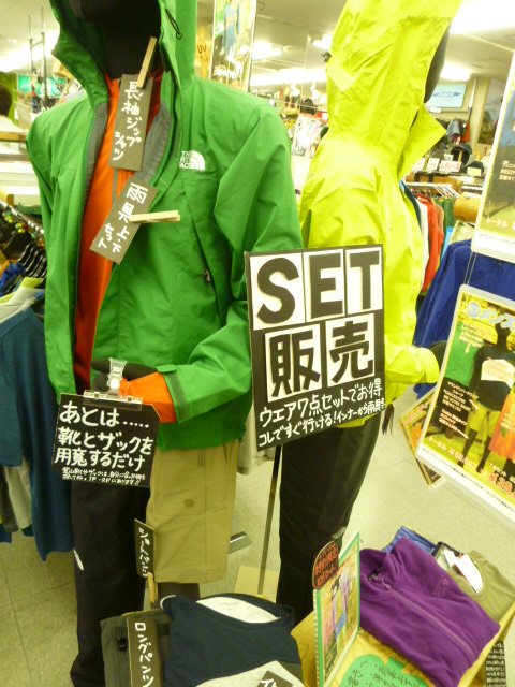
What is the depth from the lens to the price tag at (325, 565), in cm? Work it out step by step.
Edges: (330, 541), (321, 588)
Real size parallel to the image plane ≈ 10.1 cm
Apparent size = √((330 - 321)² + (588 - 541)²) = 48 px
Focal length ≈ 500 px
Depth = focal length · real size / apparent size = 500 · 10.1 / 48 = 105.2 cm
